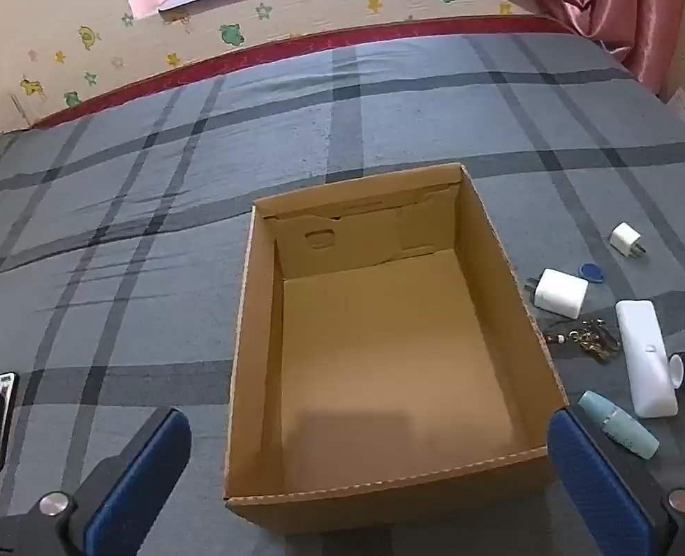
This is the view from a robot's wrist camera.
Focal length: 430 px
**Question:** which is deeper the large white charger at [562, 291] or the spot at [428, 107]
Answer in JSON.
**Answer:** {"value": "spot at [428, 107]"}

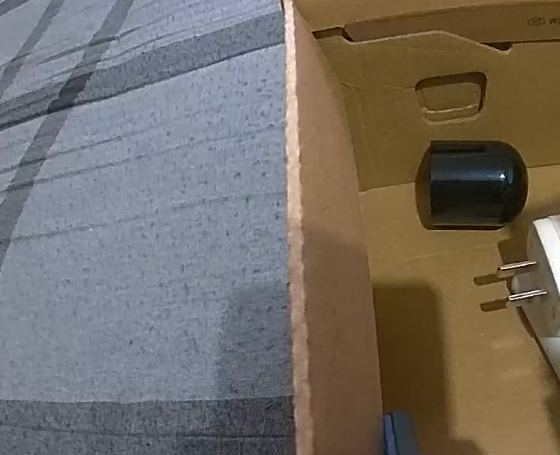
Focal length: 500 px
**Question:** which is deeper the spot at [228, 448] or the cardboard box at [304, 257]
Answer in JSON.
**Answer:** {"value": "spot at [228, 448]"}

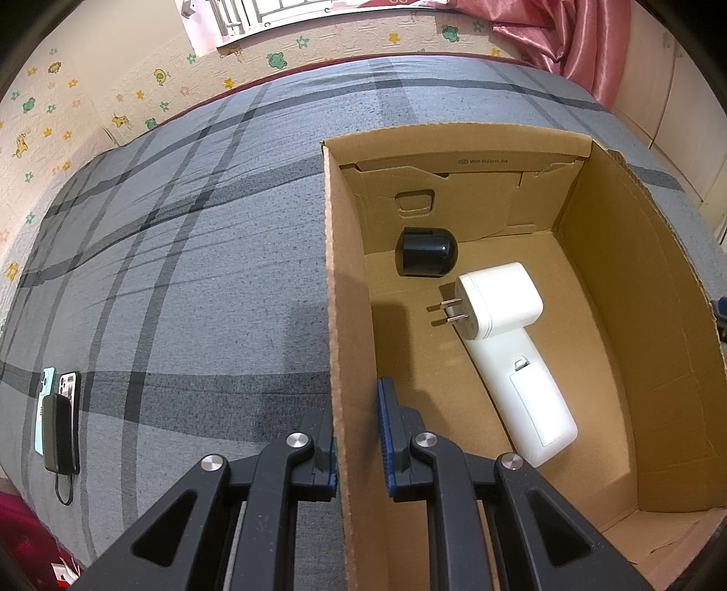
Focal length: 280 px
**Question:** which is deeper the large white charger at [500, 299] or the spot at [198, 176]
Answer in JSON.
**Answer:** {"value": "spot at [198, 176]"}

